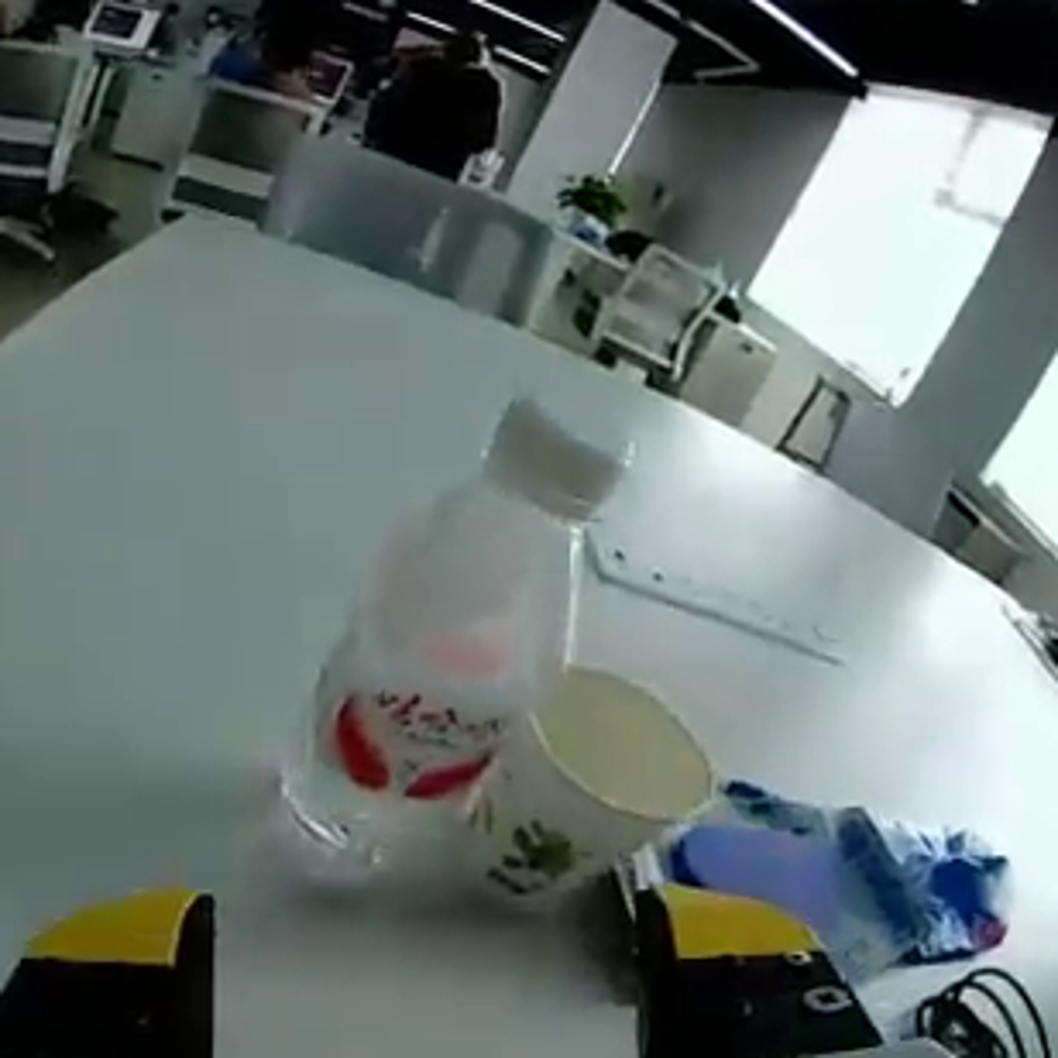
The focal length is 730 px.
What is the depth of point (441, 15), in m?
4.533
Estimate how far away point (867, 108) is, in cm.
327.2
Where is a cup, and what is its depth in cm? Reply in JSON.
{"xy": [568, 819], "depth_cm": 22.0}
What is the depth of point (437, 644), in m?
0.172
